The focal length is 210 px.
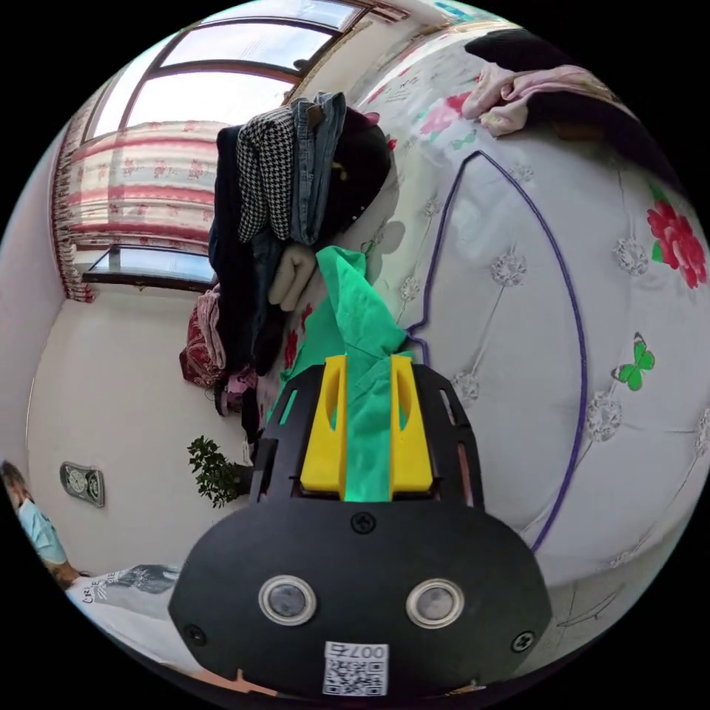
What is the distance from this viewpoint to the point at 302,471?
2.51 inches

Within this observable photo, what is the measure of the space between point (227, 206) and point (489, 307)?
493 mm

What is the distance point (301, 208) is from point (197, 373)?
1477 mm

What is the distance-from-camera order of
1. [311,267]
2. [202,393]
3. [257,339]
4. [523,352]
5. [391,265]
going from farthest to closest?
[202,393] → [257,339] → [311,267] → [391,265] → [523,352]

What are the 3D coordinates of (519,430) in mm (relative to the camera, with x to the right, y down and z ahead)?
(117, 48, 117)

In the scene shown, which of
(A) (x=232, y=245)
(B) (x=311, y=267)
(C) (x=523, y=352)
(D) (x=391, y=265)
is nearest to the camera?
(C) (x=523, y=352)

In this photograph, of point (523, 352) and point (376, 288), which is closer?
point (523, 352)

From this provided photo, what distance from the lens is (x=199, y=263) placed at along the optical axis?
1388 mm

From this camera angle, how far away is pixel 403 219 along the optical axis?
0.25 m

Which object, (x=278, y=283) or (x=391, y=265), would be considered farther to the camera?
(x=278, y=283)

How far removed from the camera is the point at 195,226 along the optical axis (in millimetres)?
1086

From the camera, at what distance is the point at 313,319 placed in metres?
0.45

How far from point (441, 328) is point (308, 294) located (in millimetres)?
451

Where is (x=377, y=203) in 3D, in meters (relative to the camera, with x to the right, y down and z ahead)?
(0.038, -0.290, 0.311)

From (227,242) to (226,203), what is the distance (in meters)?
0.09

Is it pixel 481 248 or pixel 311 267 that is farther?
pixel 311 267

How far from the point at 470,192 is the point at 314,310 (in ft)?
1.22

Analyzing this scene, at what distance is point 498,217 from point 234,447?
1.75m

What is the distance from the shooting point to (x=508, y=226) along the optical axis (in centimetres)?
13.0

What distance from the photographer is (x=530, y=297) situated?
119 millimetres

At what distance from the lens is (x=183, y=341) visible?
4.651 ft

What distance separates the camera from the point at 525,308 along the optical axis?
0.12 m

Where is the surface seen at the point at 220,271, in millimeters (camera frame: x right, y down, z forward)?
(-336, -228, 421)
